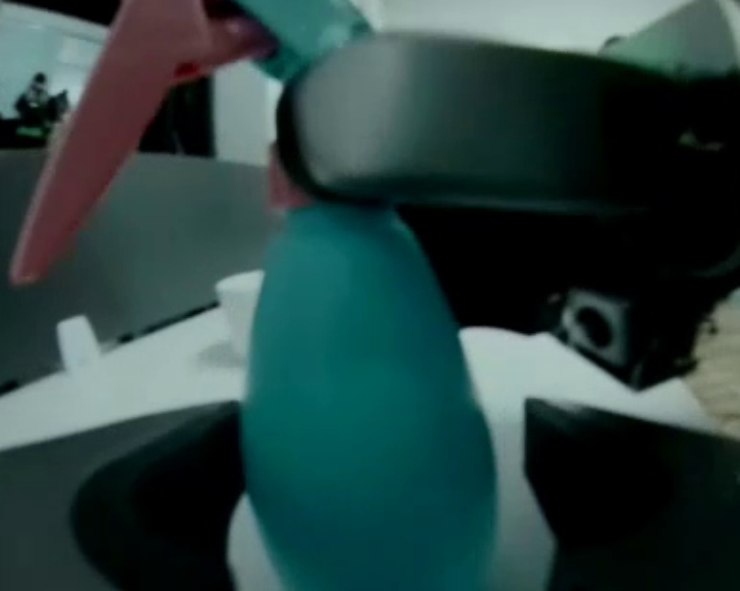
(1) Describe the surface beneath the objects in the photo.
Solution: The objects are over a plain white surface, like a tabletop.
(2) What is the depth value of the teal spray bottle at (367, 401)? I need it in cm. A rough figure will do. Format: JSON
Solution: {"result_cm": 5}
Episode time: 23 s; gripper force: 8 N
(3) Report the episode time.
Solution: The episode time is 23 s.
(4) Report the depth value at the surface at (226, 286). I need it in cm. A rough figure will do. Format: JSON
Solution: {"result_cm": 26}
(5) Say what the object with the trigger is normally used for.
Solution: Spraying liquid
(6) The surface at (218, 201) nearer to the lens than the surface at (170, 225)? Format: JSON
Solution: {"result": false}
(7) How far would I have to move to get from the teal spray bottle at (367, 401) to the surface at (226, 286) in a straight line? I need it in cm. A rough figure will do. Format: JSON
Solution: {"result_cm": 25}
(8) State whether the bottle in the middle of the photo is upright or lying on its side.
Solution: The bottle is upright.
